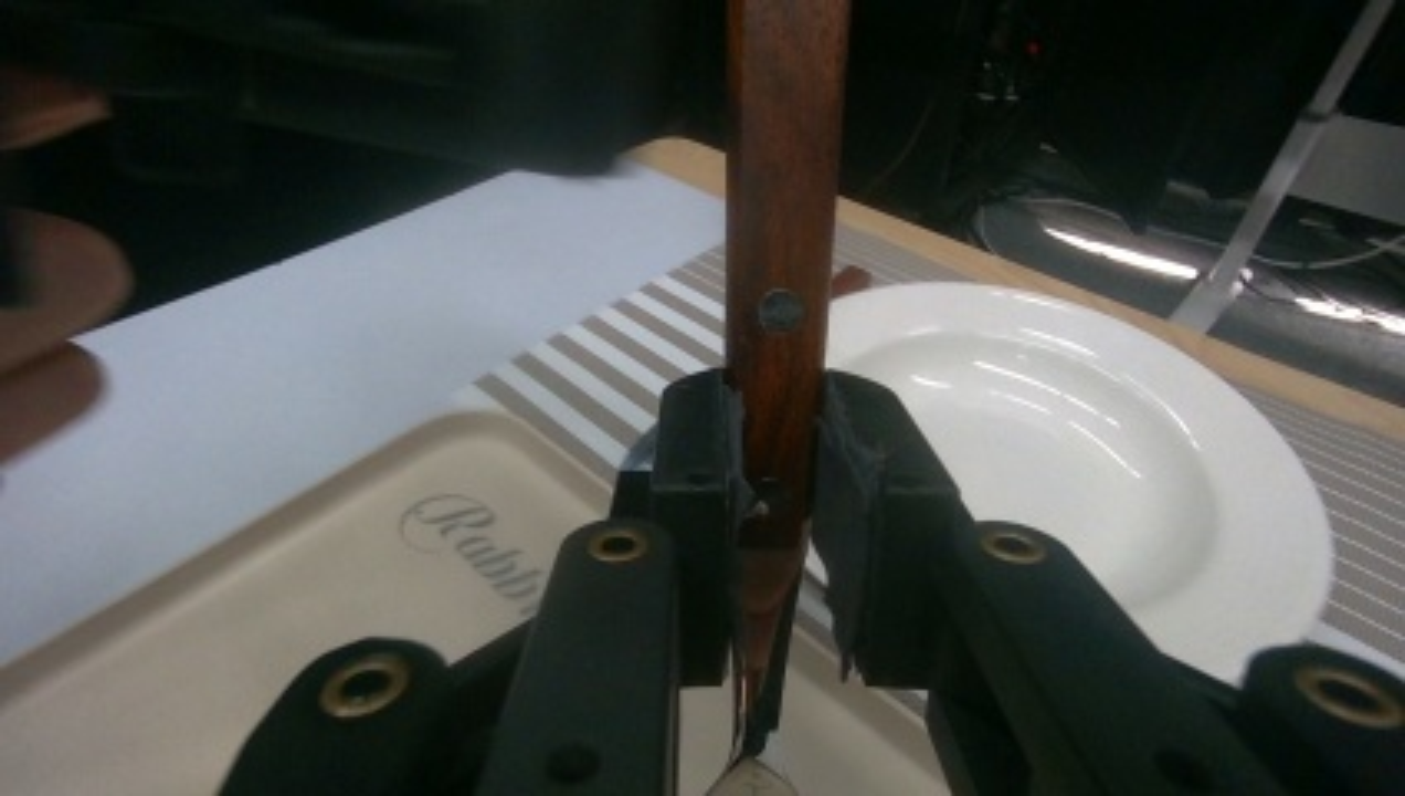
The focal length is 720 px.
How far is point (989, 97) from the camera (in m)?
1.612
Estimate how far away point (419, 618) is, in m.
0.257
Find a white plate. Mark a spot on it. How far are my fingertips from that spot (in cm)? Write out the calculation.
Where the fingertips would meet: pixel (758, 439), depth ≈ 11.2 cm
White plate: pixel (1098, 442), depth ≈ 31.1 cm
Forward = object depth - fingertip depth = 31.1 - 11.2 = 19.9 cm
Right of the fingertips ≈ 16.3 cm
Down from the fingertips ≈ 1.3 cm
Straight-line distance = √(forward² + right² + down²) = √(19.9² + 16.3² + 1.3²) = 25.8 cm
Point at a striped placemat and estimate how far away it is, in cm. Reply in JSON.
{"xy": [581, 386], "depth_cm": 35.5}
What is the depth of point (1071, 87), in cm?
180.2
